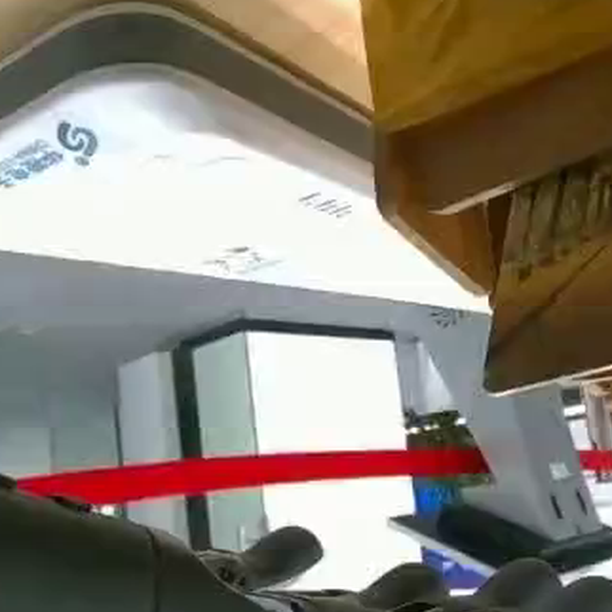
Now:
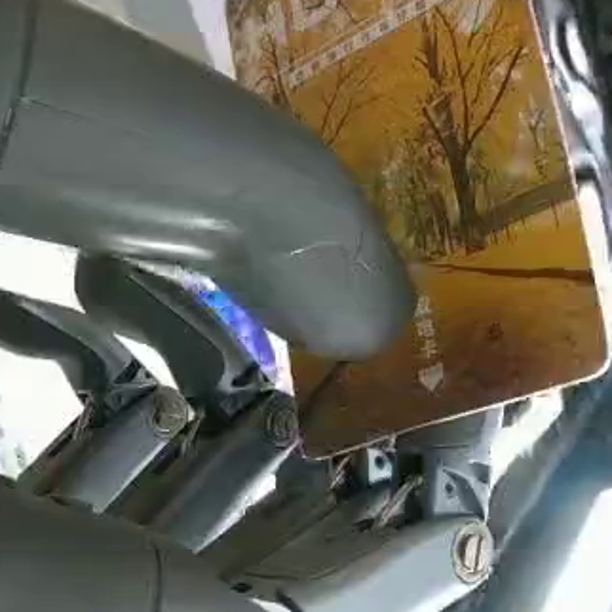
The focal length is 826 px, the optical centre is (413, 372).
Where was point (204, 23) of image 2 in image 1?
hidden
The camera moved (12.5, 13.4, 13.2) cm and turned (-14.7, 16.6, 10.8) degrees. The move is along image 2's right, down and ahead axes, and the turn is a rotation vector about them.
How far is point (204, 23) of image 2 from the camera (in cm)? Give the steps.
In image 1: hidden, so can't triangulate
Estimated depth ~ 149.0 cm
